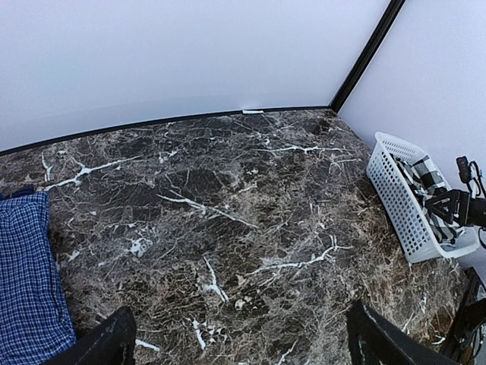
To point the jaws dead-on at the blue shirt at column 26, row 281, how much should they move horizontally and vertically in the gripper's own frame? left 23.0 cm / down 9.4 cm
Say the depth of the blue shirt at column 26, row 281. 20.5 cm
